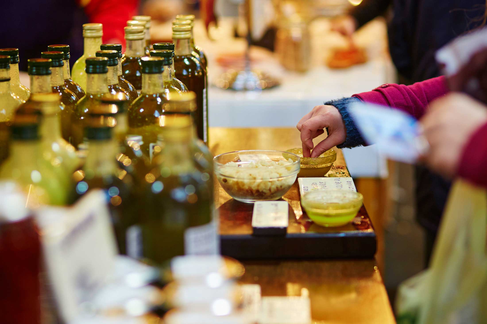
Compute the depth of the price tag at (78, 250) in camera coordinates.
a) 2.0 m
b) 4.1 m
c) 0.5 m
d) 1.0 m

d

How far is the glass bowl at (256, 174) from where the picture was taken?
a) 2.6 m
b) 1.4 m

b

Is the glass bottle at (177, 199) less than 2.3 m away from where the picture was taken?
a) Yes
b) No

a

Estimate the distance that separates the price tag at (78, 250) and the glass bowl at (256, 174).
a) 0.5 m
b) 0.1 m
c) 0.2 m

a

How far does the camera sit from the yellow glass bowl at (332, 206)?
a) 2.1 m
b) 1.3 m

b

What's the depth to the white label card at (325, 184)?
a) 0.7 m
b) 3.2 m
c) 0.3 m
d) 1.5 m

d

i need the depth for the point at (481, 153)
a) 4.8 m
b) 10.4 m
c) 1.0 m
d) 2.3 m

c

